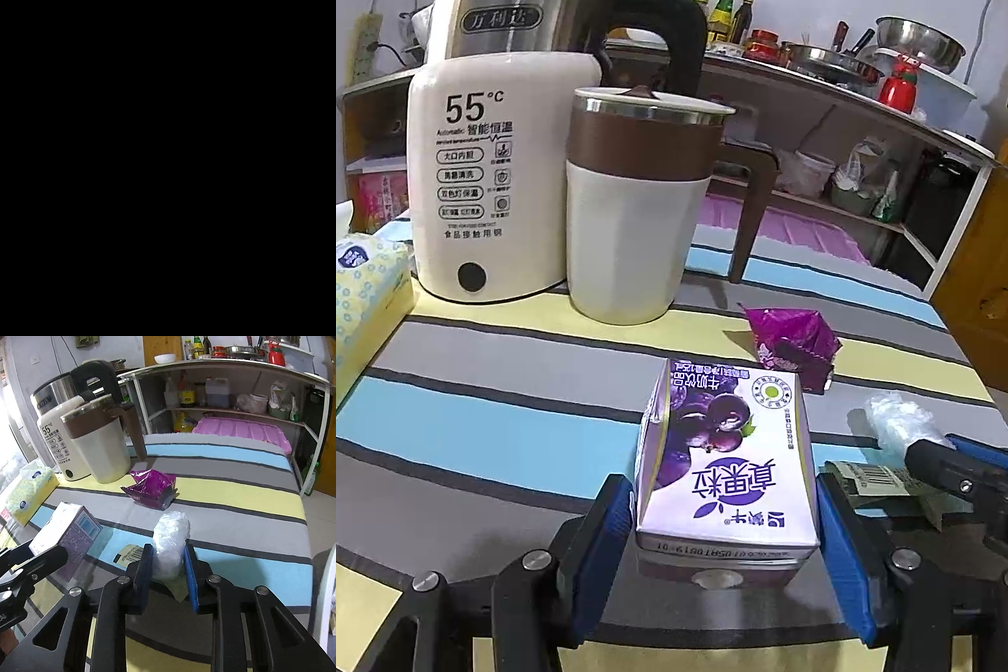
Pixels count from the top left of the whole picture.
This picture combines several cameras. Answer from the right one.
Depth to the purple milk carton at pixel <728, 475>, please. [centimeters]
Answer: From where the picture was taken, the purple milk carton at pixel <728, 475> is about 10.5 centimetres away.
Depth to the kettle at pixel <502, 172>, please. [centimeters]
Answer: From where the picture was taken, the kettle at pixel <502, 172> is about 20.2 centimetres away.
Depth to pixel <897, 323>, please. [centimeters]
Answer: From where the picture was taken, pixel <897, 323> is about 31.0 centimetres away.
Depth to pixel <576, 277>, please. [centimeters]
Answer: From where the picture was taken, pixel <576, 277> is about 23.7 centimetres away.
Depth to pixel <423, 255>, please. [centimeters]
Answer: From where the picture was taken, pixel <423, 255> is about 23.1 centimetres away.
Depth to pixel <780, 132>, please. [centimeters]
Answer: From where the picture was taken, pixel <780, 132> is about 110.7 centimetres away.
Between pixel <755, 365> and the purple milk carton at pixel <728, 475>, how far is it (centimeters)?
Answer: In the real scene, the purple milk carton at pixel <728, 475> and pixel <755, 365> are separated by 13.6 centimetres, point to point.
